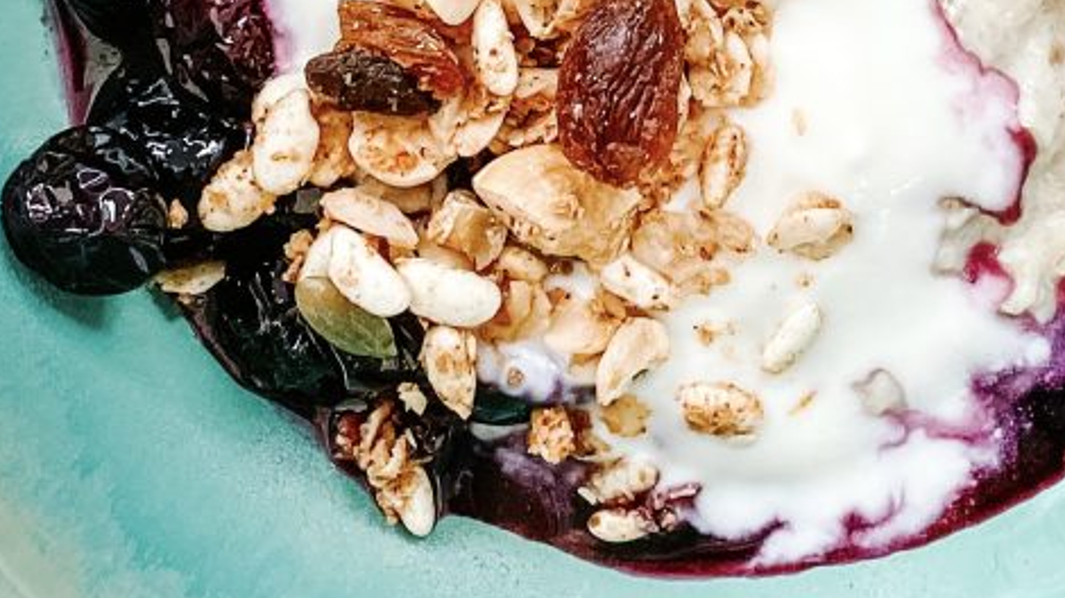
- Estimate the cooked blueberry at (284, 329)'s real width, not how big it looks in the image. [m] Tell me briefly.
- The breadth of the cooked blueberry at (284, 329) is about 0.014m.
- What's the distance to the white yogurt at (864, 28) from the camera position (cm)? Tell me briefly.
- From where the picture was taken, the white yogurt at (864, 28) is about 22.2cm away.
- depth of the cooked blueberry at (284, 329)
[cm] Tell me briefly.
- The z-distance from the camera to the cooked blueberry at (284, 329) is 22.3cm.
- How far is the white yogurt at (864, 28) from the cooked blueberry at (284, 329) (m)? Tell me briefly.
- Going straight from the white yogurt at (864, 28) to the cooked blueberry at (284, 329) covers 0.052m.
